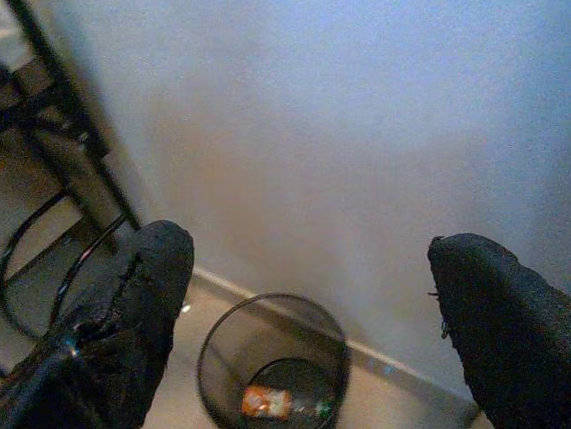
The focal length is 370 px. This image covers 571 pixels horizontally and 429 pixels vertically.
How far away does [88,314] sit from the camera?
0.061 m

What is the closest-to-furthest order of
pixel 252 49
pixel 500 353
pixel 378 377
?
pixel 500 353, pixel 252 49, pixel 378 377

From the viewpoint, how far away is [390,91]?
1.126ft

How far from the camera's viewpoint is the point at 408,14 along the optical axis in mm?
290

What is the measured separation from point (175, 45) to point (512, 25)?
35.6 centimetres

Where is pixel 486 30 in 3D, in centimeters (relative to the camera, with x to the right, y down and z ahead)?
(15.0, -13.7, 27.0)

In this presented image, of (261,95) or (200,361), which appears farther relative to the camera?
(200,361)

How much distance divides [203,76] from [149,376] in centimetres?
44.3

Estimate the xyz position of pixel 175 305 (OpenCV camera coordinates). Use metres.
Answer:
(-0.024, 0.020, 0.080)

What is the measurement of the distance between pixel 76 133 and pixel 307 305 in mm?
509

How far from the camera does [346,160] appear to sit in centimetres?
43.1

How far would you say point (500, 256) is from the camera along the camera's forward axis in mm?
80

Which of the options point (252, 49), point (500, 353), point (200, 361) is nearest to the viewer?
point (500, 353)

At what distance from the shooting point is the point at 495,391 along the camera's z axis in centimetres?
7.4

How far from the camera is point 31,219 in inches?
30.09

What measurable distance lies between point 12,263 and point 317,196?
2.243ft

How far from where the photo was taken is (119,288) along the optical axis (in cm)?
6.6

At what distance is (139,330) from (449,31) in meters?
0.313

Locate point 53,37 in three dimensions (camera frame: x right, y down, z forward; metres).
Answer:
(-0.354, -0.270, 0.552)

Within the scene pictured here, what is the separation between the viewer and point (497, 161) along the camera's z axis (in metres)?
0.335

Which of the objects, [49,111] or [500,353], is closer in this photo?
[500,353]

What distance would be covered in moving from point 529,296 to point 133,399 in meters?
0.074

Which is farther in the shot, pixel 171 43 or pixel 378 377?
pixel 378 377
